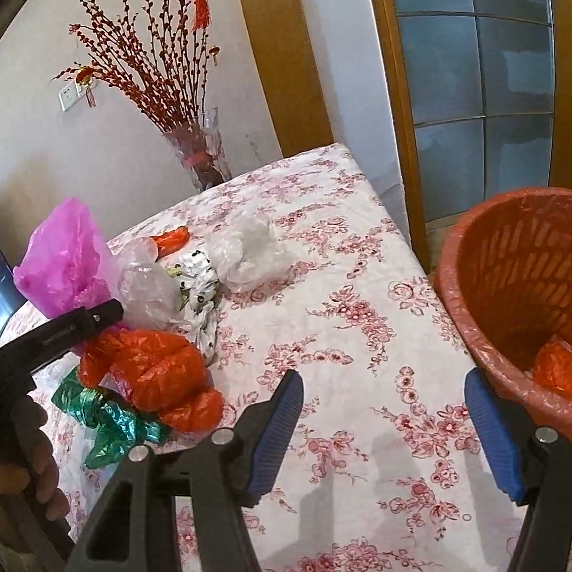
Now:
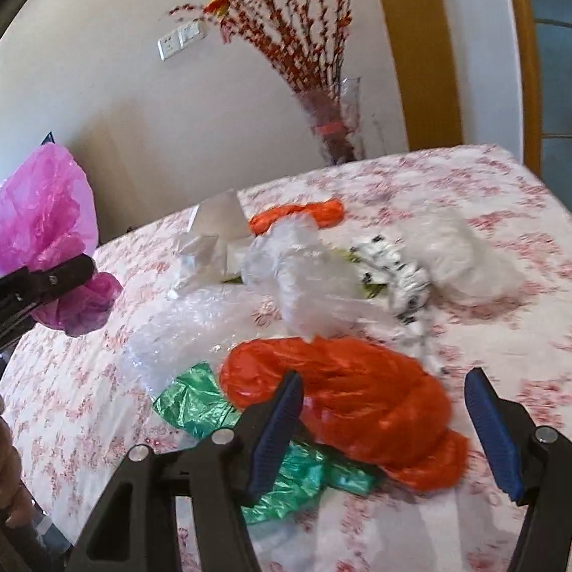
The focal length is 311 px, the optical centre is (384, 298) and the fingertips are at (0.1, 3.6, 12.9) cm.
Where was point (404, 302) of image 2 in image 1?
[195, 298]
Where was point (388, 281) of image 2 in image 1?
[193, 285]
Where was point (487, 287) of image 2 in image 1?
[251, 274]
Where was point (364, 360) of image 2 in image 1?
[143, 341]
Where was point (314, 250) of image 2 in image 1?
[145, 267]
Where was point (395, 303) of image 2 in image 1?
[190, 300]
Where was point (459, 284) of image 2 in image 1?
[231, 277]
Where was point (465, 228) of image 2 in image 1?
[254, 229]
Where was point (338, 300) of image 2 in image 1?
[156, 304]
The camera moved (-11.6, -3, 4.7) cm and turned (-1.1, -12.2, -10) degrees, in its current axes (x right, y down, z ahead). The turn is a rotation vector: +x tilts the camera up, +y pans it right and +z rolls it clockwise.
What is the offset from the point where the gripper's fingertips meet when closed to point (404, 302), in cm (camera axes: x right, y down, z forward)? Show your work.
Same point in image 1: (195, 298)
Lens distortion: too large to triangulate
Depth by eye ~ 20.4 cm
Right of the camera = (x - centre x) * depth / focal length = (404 - 384) * 20.4 / 311 = 1.3 cm
Down from the camera = (y - centre y) * depth / focal length = (302 - 298) * 20.4 / 311 = 0.3 cm
From the fingertips = (right, down, depth) - fingertips = (1.3, 0.3, 20.4) - (0.1, 3.6, 12.9) = (1.2, -3.3, 7.5) cm
Between the fingers? no
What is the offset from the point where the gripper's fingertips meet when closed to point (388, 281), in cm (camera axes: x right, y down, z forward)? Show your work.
Same point in image 1: (193, 285)
Lens distortion: too large to triangulate
Depth by eye ~ 22.5 cm
Right of the camera = (x - centre x) * depth / focal length = (388 - 384) * 22.5 / 311 = 0.3 cm
Down from the camera = (y - centre y) * depth / focal length = (281 - 298) * 22.5 / 311 = -1.2 cm
From the fingertips = (right, down, depth) - fingertips = (0.3, -1.2, 22.5) - (0.1, 3.6, 12.9) = (0.2, -4.8, 9.6) cm
Between the fingers? no
